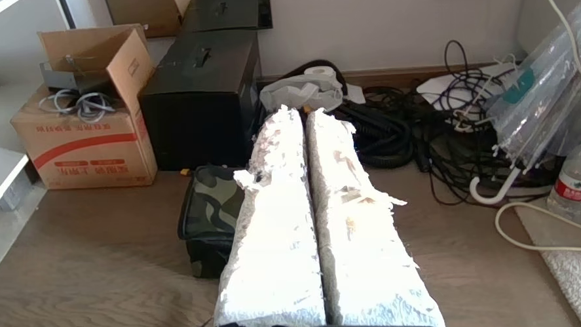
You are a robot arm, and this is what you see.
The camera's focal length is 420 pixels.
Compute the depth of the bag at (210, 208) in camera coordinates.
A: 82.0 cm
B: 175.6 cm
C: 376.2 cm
A
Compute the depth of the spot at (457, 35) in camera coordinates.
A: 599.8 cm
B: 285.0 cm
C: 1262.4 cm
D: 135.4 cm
D
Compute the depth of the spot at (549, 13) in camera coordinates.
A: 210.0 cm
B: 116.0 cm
B
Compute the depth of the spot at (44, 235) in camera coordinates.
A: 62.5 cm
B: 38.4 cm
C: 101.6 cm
C
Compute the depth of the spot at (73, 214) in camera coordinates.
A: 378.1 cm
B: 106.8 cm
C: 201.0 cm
B
